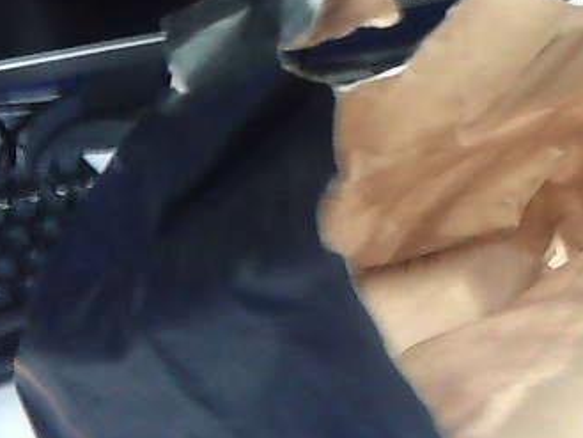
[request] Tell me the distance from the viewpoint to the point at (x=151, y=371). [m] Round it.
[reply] 0.21 meters
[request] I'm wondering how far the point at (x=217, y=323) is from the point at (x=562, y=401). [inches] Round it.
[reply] 5 inches
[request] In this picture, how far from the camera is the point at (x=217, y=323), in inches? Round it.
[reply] 8 inches
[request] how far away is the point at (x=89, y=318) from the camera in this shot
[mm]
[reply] 237 millimeters
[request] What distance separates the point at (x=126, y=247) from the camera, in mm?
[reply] 230 millimeters
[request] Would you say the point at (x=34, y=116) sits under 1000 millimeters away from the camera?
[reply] yes
